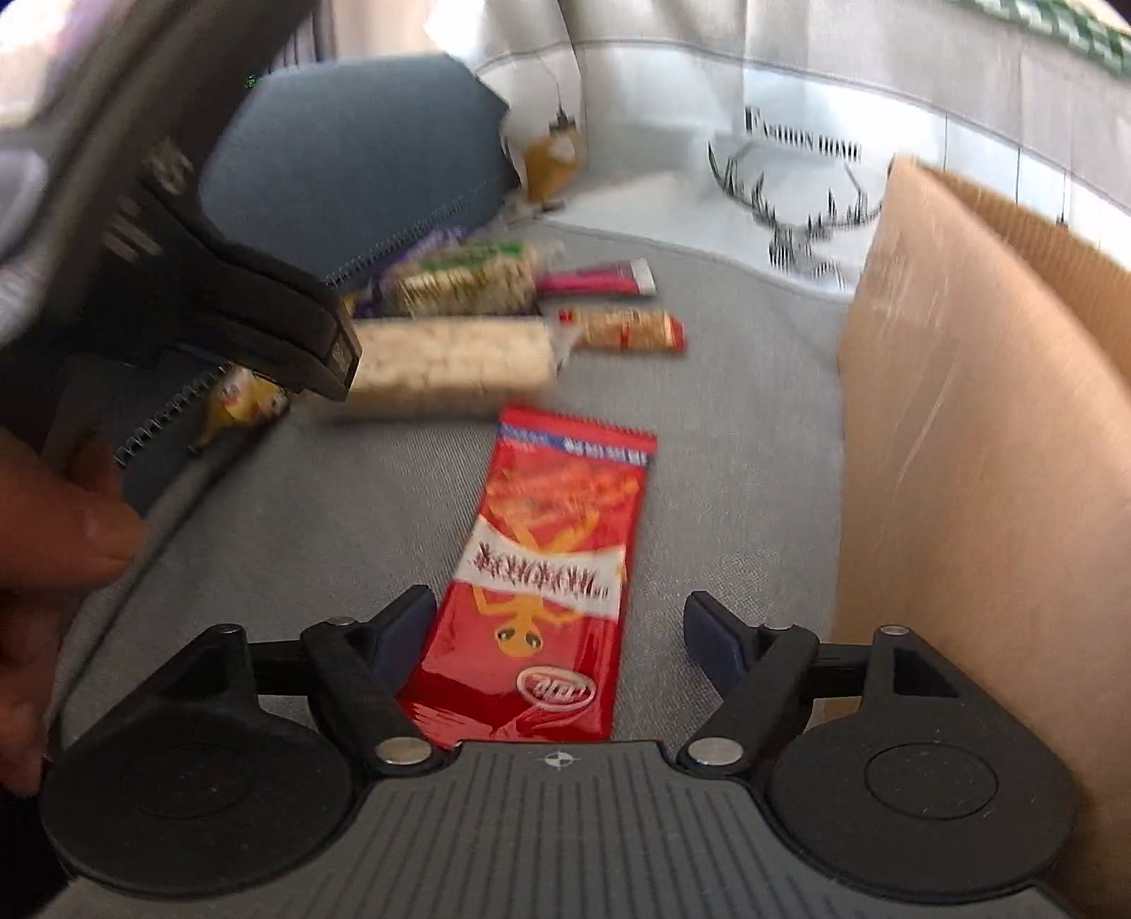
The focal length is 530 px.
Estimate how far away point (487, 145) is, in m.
0.389
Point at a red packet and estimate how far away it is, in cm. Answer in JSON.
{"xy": [524, 642], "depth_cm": 14.5}
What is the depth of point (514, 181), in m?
0.456
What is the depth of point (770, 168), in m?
0.428
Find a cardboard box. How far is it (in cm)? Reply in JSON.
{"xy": [987, 339], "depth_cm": 9.1}
